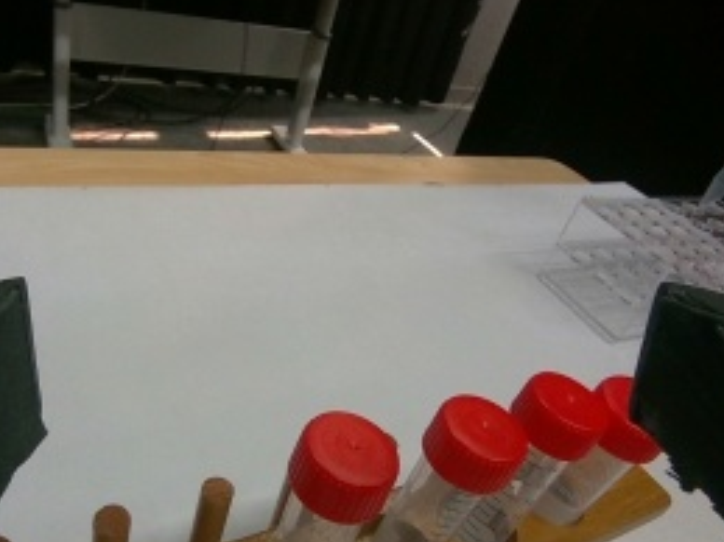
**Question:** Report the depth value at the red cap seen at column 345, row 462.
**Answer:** About 118 mm

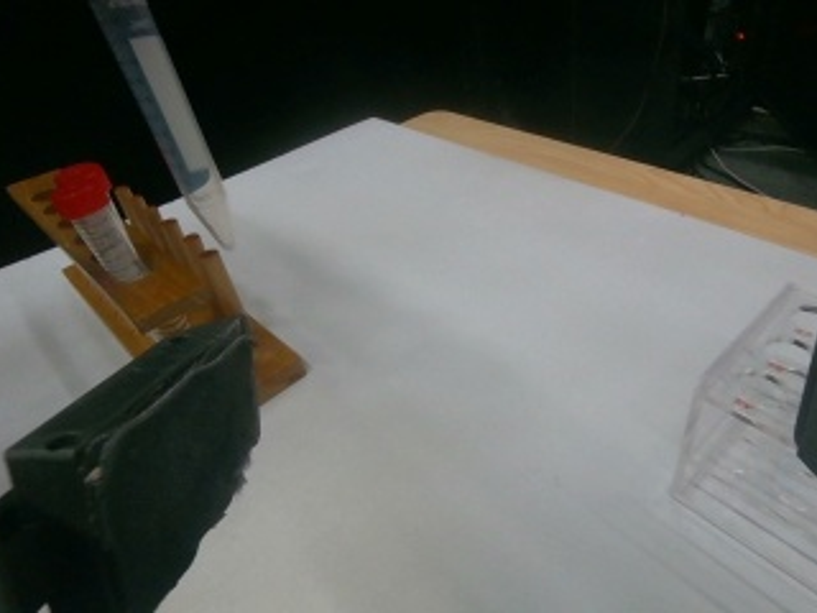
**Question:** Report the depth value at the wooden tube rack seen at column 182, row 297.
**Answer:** About 255 mm

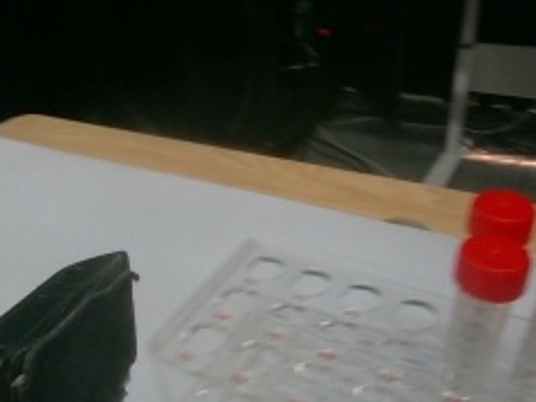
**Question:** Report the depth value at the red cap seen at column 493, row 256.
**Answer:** About 141 mm

